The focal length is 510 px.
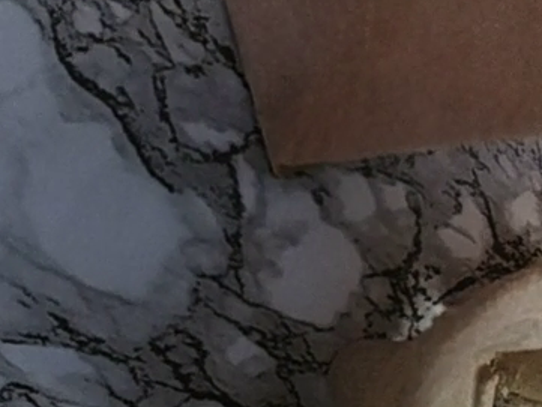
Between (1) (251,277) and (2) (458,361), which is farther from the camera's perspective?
(1) (251,277)

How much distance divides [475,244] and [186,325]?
7.6 centimetres

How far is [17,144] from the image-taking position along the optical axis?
0.260 feet

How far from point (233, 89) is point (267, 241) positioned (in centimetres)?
3.0

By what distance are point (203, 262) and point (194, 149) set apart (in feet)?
0.069

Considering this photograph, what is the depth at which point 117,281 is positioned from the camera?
0.088 metres

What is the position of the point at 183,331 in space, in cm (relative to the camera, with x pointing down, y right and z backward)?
(2.4, -1.7, -9.3)

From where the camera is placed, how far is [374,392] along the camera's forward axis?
2.92 inches

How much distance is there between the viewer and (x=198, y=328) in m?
0.095

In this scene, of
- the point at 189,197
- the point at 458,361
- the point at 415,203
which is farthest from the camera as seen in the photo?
the point at 415,203

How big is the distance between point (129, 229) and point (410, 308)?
0.068 m

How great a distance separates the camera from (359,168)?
107 mm

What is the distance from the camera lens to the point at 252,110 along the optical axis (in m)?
0.097

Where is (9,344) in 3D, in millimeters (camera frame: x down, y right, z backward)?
(25, -47, -80)

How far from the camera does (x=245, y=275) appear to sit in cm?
9.8

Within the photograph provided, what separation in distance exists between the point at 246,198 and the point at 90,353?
41mm

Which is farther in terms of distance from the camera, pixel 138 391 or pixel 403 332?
pixel 403 332

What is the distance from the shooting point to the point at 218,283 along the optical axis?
0.314ft

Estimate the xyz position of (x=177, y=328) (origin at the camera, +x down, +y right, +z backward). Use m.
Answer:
(0.023, -0.018, -0.093)

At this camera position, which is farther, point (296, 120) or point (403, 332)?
point (403, 332)

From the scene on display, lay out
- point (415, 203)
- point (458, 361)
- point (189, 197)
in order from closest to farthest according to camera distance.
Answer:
1. point (458, 361)
2. point (189, 197)
3. point (415, 203)

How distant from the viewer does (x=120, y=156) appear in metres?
0.087

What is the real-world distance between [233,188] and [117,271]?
26 mm
